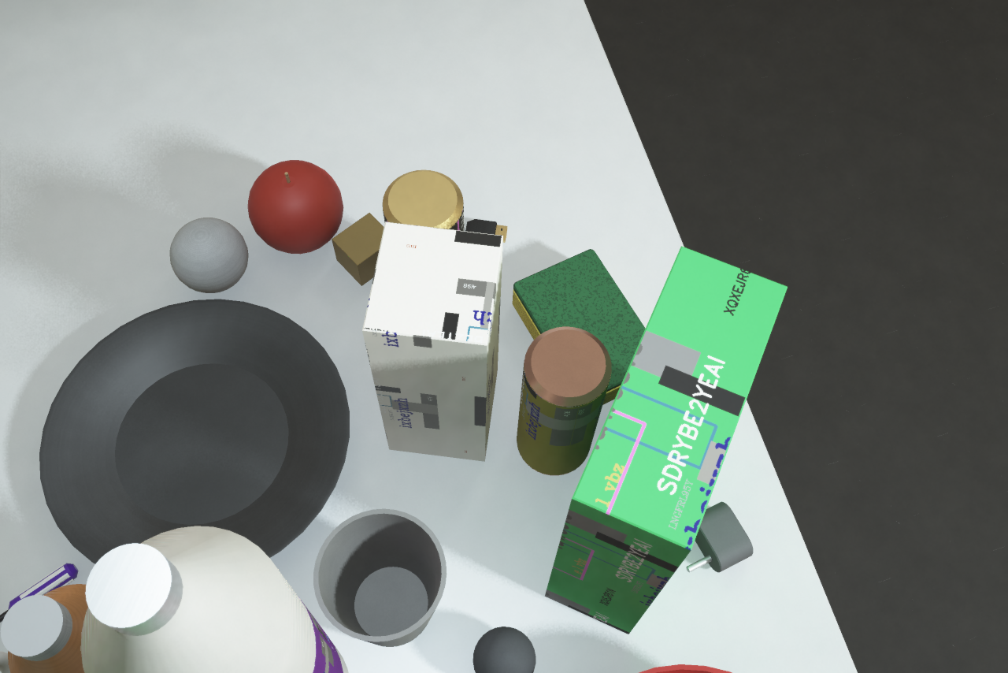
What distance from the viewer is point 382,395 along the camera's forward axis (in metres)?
0.619

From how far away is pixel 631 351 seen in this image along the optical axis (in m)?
0.714

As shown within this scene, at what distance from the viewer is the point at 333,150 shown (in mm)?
826

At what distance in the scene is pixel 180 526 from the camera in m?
0.674

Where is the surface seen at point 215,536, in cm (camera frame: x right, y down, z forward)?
(-12.5, 8.7, 43.0)

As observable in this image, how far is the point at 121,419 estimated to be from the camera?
70.9cm

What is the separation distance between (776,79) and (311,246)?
1.248 m

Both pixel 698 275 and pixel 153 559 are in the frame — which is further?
pixel 698 275

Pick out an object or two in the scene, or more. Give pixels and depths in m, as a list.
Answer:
- screwdriver (47, 584): 0.648 m
- ball (504, 652): 0.608 m

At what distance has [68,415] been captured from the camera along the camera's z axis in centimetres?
69.6

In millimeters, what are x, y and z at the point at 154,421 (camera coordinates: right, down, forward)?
(-250, 61, 709)

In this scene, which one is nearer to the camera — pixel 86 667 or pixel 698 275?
pixel 86 667

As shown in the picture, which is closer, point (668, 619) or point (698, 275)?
point (698, 275)

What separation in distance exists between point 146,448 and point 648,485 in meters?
0.393

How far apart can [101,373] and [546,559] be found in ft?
1.129

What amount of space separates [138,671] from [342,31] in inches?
25.36

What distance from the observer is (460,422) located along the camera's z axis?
25.32 inches

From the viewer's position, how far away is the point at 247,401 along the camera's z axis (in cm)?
71.8
